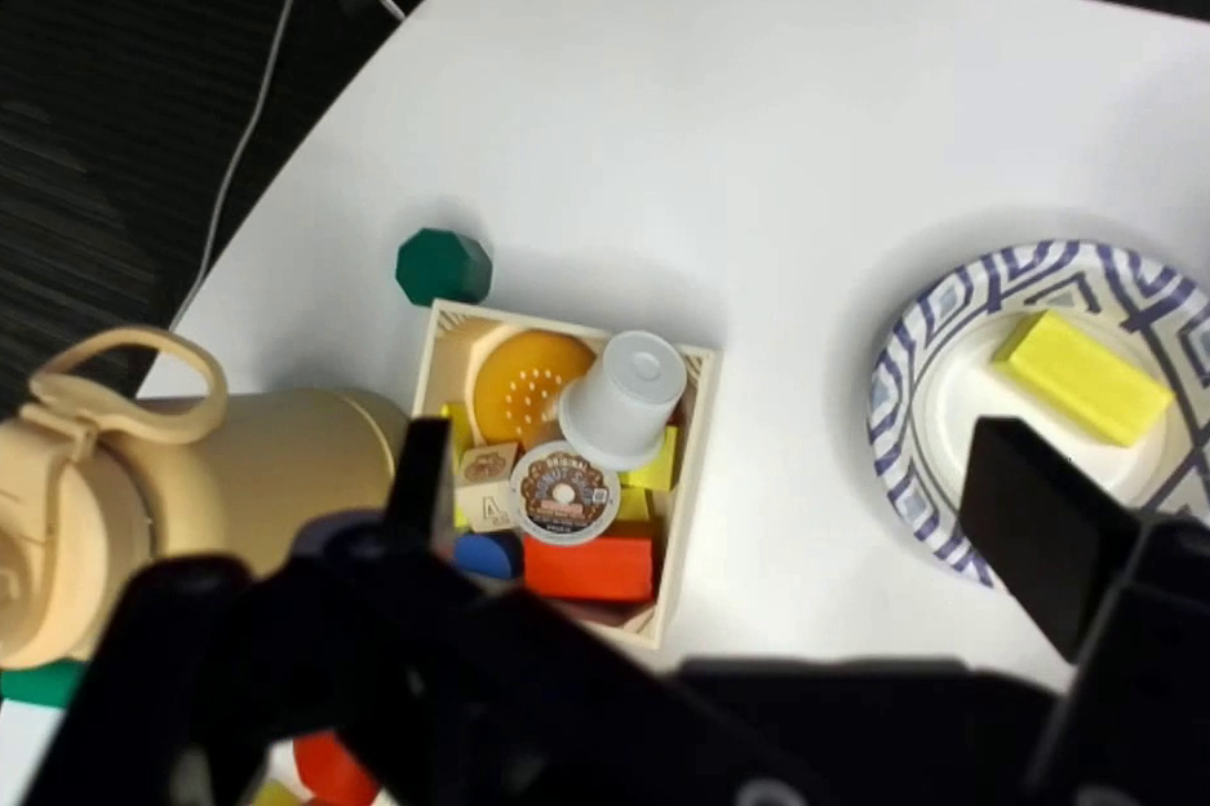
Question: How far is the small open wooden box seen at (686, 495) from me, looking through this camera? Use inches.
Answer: 16.9in

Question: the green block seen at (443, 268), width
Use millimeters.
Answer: 34mm

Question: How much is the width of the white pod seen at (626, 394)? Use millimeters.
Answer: 40mm

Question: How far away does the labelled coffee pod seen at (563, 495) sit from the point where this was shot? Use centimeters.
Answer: 42.4cm

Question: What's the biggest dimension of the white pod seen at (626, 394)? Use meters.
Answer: 0.061m

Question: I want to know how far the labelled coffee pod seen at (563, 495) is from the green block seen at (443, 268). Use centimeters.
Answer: 12.1cm

